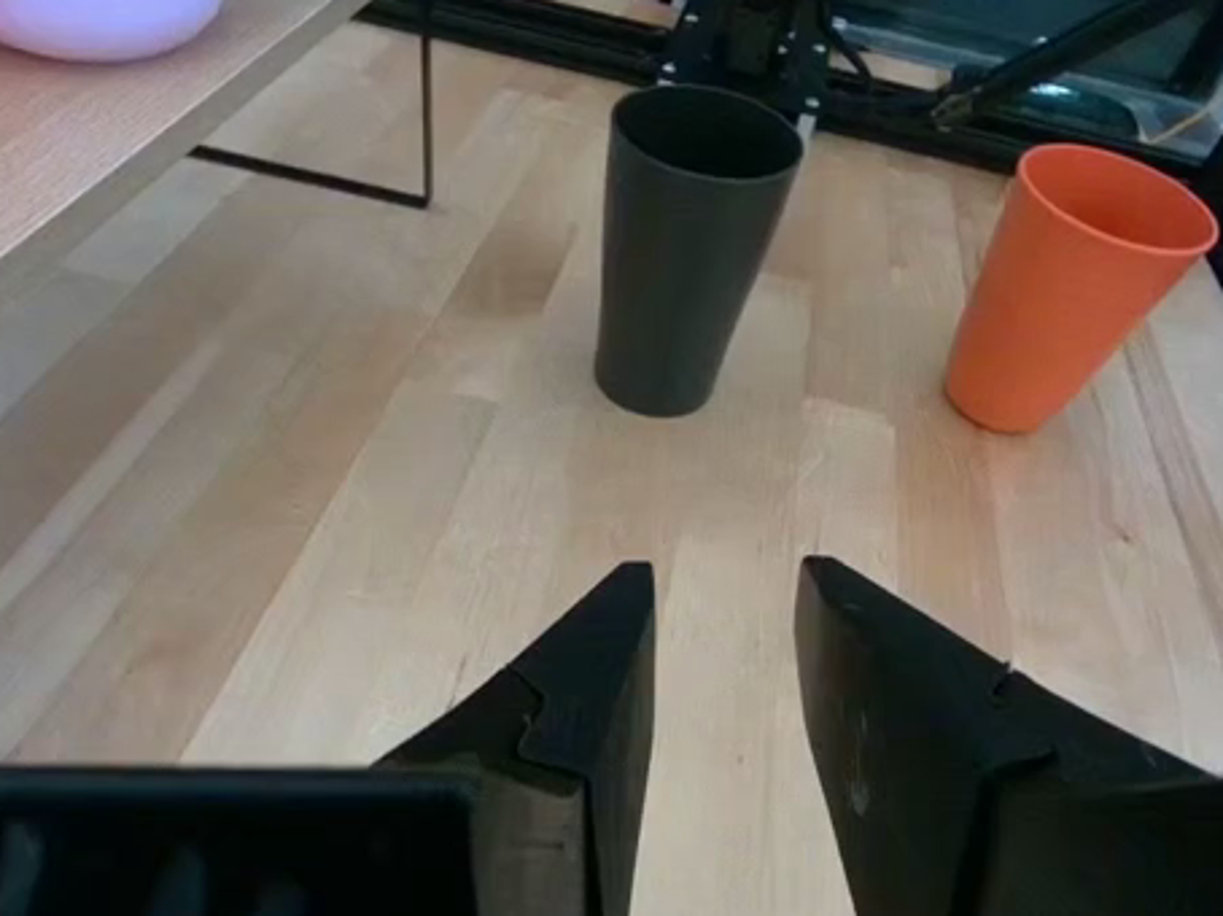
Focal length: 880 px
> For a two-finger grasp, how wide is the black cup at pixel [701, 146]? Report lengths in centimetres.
~6.4 centimeters
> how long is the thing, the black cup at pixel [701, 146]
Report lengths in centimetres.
~14.2 centimeters
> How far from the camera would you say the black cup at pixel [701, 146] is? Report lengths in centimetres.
~37.6 centimeters
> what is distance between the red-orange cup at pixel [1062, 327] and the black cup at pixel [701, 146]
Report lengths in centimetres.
~17.8 centimeters
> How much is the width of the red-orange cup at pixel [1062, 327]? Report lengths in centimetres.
~7.4 centimeters
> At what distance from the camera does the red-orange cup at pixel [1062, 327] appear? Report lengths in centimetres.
~38.4 centimeters
